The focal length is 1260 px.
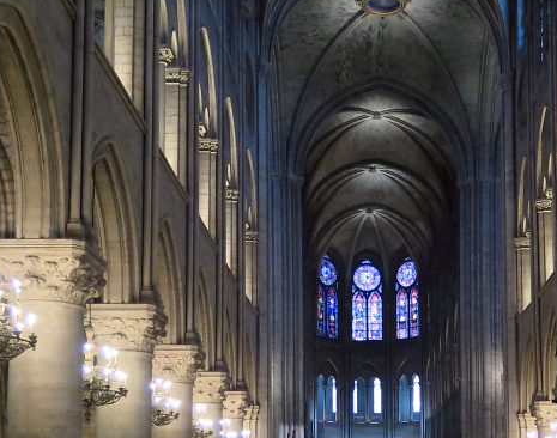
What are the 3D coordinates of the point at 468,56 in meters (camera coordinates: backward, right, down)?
(-54.32, 8.24, -7.04)

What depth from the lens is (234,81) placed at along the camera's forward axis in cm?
3967

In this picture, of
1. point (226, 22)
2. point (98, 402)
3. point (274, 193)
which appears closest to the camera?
point (98, 402)

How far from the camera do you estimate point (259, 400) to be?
45771mm

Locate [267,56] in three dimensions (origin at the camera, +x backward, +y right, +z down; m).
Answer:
(-47.37, -0.39, -6.06)

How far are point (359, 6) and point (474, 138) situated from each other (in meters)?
8.69

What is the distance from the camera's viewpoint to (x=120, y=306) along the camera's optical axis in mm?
23193

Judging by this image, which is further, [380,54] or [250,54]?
[380,54]

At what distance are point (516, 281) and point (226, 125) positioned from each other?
43.3ft

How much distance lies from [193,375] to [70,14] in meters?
12.1

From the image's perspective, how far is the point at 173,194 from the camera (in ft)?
91.1

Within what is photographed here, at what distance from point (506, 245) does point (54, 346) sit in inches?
1169

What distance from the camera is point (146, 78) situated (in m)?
24.7

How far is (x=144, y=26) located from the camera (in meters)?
24.6

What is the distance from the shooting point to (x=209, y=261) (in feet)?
109

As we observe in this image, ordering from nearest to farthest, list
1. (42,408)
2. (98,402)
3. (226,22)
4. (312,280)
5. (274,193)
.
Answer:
1. (42,408)
2. (98,402)
3. (226,22)
4. (274,193)
5. (312,280)

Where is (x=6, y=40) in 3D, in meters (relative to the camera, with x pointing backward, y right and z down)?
(-16.57, -3.48, -2.30)

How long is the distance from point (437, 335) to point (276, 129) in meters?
27.1

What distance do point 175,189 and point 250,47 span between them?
17.2 metres

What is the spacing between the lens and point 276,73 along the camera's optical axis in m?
55.1

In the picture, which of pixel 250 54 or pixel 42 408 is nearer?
pixel 42 408

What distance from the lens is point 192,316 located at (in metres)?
28.8

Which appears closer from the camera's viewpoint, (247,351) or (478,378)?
(247,351)
